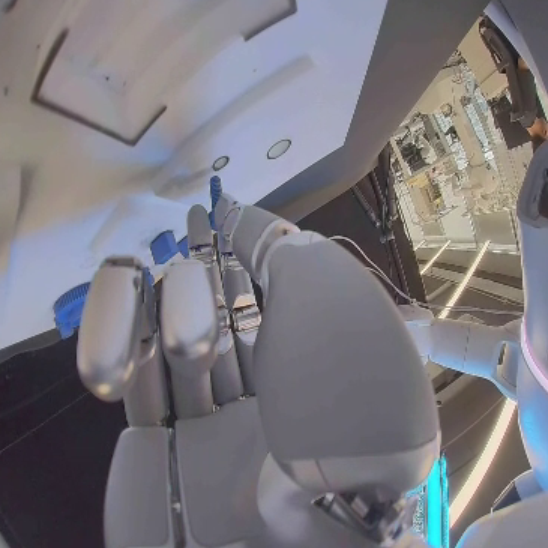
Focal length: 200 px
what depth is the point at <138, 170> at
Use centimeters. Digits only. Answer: 9.0
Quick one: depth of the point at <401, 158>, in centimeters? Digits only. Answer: 249.8
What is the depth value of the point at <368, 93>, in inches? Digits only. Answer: 5.5
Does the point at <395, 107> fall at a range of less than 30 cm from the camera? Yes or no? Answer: yes
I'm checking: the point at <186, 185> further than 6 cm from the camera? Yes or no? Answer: yes
